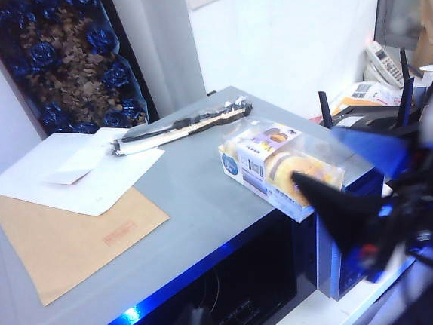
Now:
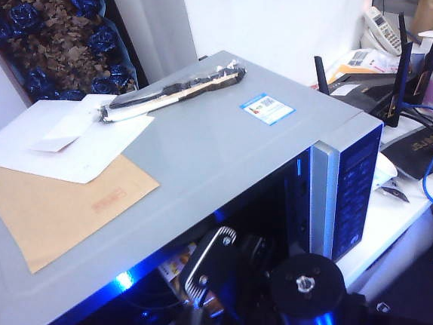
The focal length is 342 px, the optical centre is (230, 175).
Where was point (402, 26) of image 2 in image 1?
[403, 60]
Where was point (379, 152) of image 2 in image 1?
[384, 184]
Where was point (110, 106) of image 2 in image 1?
[122, 140]
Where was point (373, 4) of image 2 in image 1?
[374, 39]
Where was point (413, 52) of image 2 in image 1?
[415, 85]
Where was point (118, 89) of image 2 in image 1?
[130, 122]
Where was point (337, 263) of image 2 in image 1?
[344, 296]
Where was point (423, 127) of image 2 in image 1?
hidden
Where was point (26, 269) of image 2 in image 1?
[38, 301]
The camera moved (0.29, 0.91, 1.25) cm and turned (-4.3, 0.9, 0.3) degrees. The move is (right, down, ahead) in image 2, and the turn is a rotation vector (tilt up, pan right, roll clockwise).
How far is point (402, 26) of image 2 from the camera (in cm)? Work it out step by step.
Match in image 1: (403, 60)
Lens distortion: small
With the camera's turn undone = (403, 60) rotated by (4.3, -0.9, -0.3) degrees = (400, 31)
Shift in y = 31 − 26 = 5 px, too small to triangulate
Depth ≈ 82.8 cm
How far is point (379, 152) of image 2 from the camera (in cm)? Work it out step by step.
Match in image 1: (384, 184)
Lens distortion: small
With the camera's turn undone = (384, 184) rotated by (4.3, -0.9, -0.3) degrees = (378, 158)
Shift in y = 158 − 152 = 6 px, too small to triangulate
Depth ≈ 65.8 cm
